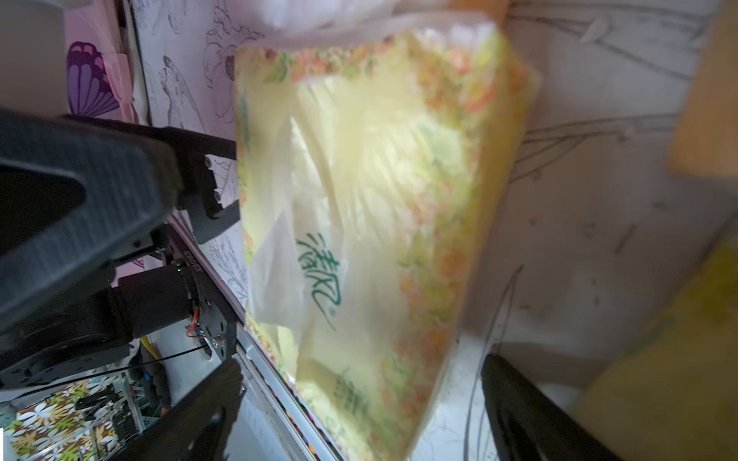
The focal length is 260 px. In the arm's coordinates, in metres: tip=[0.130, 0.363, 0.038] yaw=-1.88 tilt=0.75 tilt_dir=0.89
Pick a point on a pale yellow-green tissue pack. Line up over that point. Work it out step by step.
Pale yellow-green tissue pack: pixel (359, 223)
Going straight down, the gripper lands at: (365, 374)
Offset right in the picture ≈ 0.009 m (measured in the arm's xy plane; from this camera angle, the point appears left of the landing spot)
Offset up in the picture ≈ 0.055 m
Picture right, in the arm's axes = (cos(yaw), sin(yaw)) = (cos(-1.88), sin(-1.88)) = (-0.304, -0.953)
Picture up, in the arm's axes = (-sin(yaw), cos(yaw)) = (0.953, -0.304)
Move = offset right × picture right + offset up × picture up = 0.009 × (-0.304, -0.953) + 0.055 × (0.953, -0.304) = (0.050, -0.025) m
Target = tip + move = (0.130, 0.363) + (0.050, -0.025) = (0.180, 0.338) m
Length of the move = √(0.050² + (-0.025)²) = 0.056 m
Lined up before the move (within 0.02 m)? 0.056 ≥ 0.02, so no
